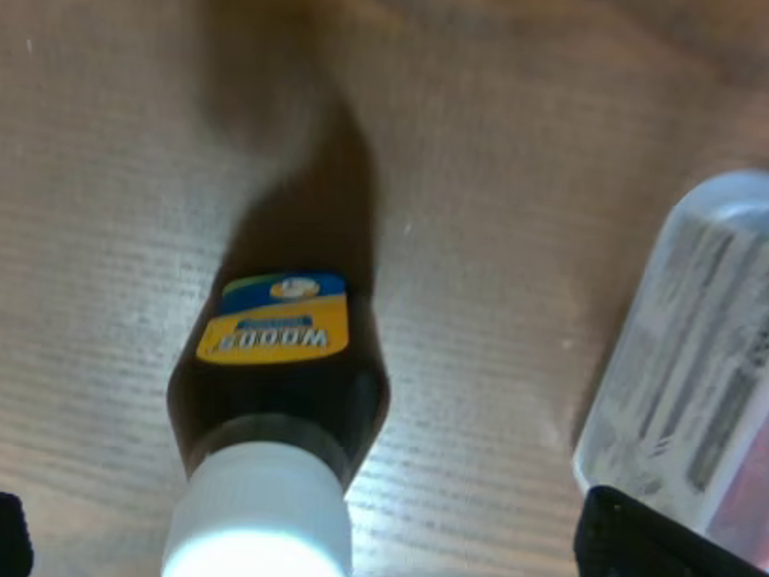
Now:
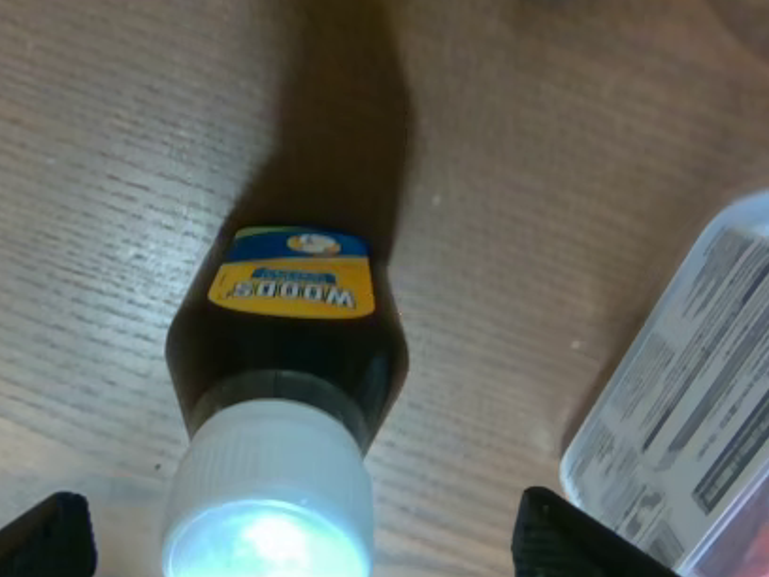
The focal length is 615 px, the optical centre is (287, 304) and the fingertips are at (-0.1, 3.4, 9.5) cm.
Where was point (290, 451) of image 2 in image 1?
[267, 489]
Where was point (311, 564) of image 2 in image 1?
out of view
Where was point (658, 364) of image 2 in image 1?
[644, 354]
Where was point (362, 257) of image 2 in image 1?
[340, 294]
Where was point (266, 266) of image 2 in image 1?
[249, 317]
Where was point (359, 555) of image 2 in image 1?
out of view
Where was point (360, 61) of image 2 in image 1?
[314, 115]
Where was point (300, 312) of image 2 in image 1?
[277, 357]
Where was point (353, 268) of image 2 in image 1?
[330, 307]
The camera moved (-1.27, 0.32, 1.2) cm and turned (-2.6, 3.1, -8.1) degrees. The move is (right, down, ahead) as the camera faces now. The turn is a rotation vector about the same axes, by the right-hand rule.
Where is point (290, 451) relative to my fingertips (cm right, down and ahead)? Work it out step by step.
Match in image 1: (267, 489)
Lens distortion: small
With the camera's turn undone = (267, 489) rotated by (2.6, -3.1, 8.1) degrees = (210, 453)
Shift in x = 210 - 290 = -80 px
Pixels from centre = 210 - 287 = -77 px
Depth = (focal length * move right - pixels from centre * move ahead) / shift = (615 * (-1.27) - (-77) * 1.2) / (-80) = (-781.05 - (-92.4)) / (-80) = -688.65 / (-80) = 8.6 cm
Right of the camera = (x - centre x) * depth / focal length = (290 - 287) * 8.6 / 615 = 0.0 cm
Down from the camera = (y - centre y) * depth / focal length = (451 - 304) * 8.6 / 615 = 2.1 cm
Offset = (right, down, depth) - fingertips = (0.0, 2.1, 8.6) - (-0.1, 3.4, 9.5) = (0.1, -1.3, -0.9) cm
Between the fingers? maybe
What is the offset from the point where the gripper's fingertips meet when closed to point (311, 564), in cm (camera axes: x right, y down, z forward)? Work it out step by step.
Match in image 1: out of view, so can't triangulate
Depth ≈ 8.0 cm
Right of the camera = (x - centre x) * depth / focal length = (311 - 287) * 8.0 / 615 = 0.3 cm
Down from the camera = (y - centre y) * depth / focal length = (564 - 304) * 8.0 / 615 = 3.4 cm
Offset = (right, down, depth) - fingertips = (0.3, 3.4, 8.0) - (-0.1, 3.4, 9.5) = (0.4, 0.0, -1.5) cm
Between the fingers? yes
